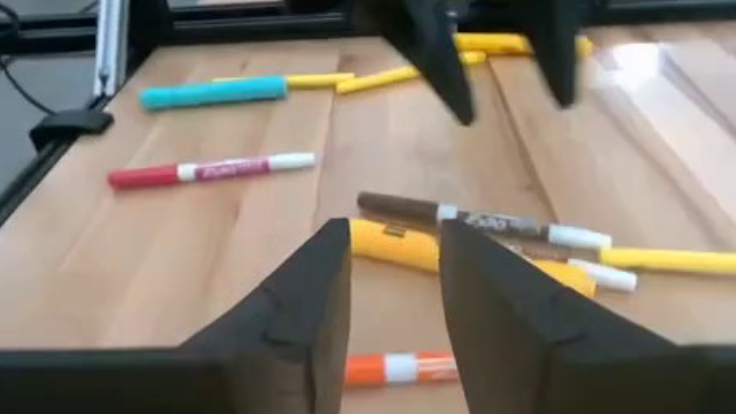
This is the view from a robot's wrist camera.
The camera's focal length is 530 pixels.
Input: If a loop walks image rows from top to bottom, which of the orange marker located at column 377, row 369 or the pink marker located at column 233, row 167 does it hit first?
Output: The pink marker
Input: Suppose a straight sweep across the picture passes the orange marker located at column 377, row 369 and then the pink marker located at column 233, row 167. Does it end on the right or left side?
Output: Left
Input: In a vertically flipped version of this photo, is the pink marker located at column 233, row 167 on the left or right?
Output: Left
